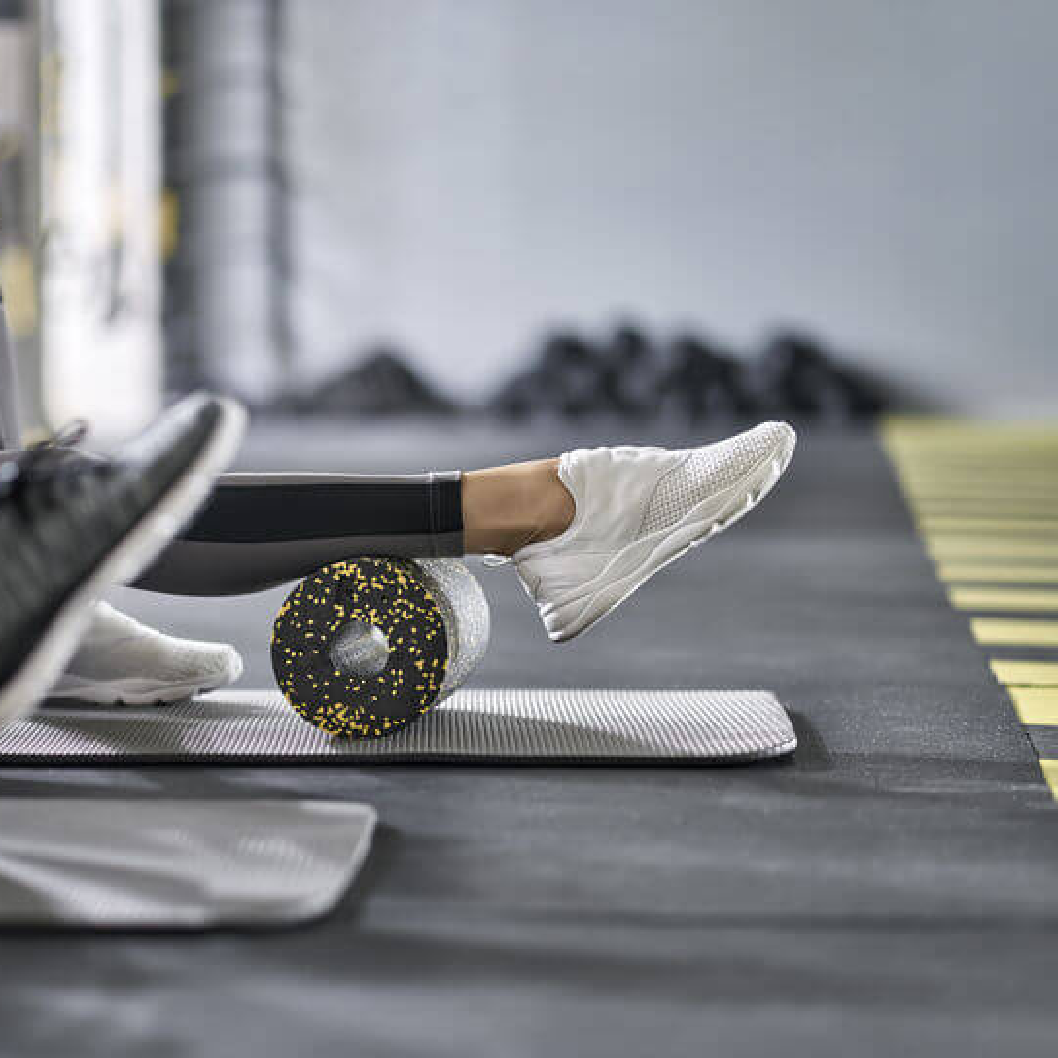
> Which is further off, the black sneaker at 63,551 or the gray exercise mat at 292,736? Reply in plain English.
The gray exercise mat lies farther out.
> Does the white sneaker at 642,518 sit beyond the 0.9 m mark from the camera?
Yep
> Would you say the spot at pixel 393,522 sits under 1 m away from the camera?
Nope
> For this image, determine the depth of the spot at pixel 685,755. Reply in plain English.
Estimated at 2.1 m.
> For my depth test, please say which of the spot at pixel 580,531 and the spot at pixel 372,938 is the farther object. Reply in plain English.
Looks like the spot at pixel 580,531.
> How far are the black sneaker at 63,551 and the gray exercise mat at 292,736 from each other? Reply in plain English.
0.5 m
